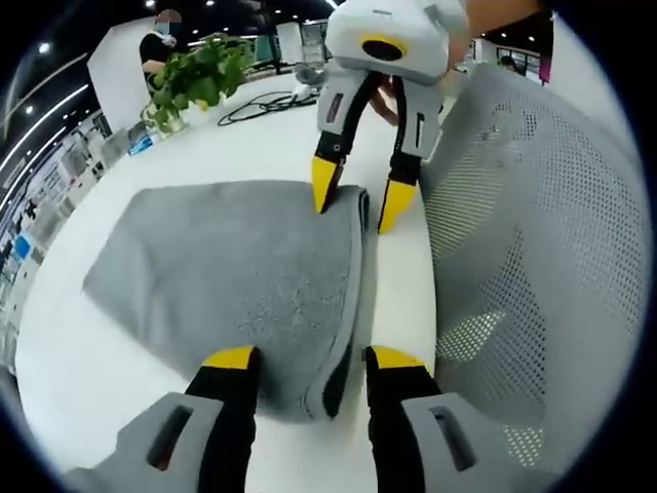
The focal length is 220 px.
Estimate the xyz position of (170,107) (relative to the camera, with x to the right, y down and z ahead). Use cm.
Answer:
(-44.9, -42.5, 42.2)

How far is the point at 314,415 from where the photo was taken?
0.322ft

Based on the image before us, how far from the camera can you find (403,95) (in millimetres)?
120

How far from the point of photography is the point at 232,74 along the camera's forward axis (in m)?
0.418

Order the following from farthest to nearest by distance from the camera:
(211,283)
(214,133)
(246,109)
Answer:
(246,109)
(214,133)
(211,283)

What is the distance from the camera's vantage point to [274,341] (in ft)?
0.391

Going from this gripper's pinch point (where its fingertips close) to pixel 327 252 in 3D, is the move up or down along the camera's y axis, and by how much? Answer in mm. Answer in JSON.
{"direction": "up", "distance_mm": 49}

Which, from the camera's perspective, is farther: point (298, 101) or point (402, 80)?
point (298, 101)

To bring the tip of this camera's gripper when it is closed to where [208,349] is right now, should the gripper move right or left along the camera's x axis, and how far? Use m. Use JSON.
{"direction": "left", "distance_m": 0.069}

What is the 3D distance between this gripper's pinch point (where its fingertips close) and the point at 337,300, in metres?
0.025

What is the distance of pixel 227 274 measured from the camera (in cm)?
15.0

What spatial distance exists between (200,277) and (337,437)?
0.482 feet

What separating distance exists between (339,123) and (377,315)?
0.471 ft

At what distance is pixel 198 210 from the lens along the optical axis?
0.201 metres

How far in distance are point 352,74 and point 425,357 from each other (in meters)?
0.206

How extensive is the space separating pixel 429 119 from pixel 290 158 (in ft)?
0.674

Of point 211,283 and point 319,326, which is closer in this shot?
point 319,326

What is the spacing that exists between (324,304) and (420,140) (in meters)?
0.134

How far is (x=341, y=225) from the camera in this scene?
17.7 cm

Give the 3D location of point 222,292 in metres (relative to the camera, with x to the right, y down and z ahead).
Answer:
(-0.071, 0.030, 0.141)

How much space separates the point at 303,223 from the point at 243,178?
0.142m

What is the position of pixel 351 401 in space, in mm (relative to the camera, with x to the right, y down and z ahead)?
(18, 90, 107)

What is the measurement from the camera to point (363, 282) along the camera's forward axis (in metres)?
0.158

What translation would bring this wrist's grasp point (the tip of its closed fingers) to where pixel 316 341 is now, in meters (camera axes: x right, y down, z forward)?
(0.000, 0.002, -0.007)

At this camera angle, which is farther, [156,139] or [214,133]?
[156,139]

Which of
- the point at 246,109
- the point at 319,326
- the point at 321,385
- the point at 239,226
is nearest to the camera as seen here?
the point at 321,385

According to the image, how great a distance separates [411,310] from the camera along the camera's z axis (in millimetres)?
139
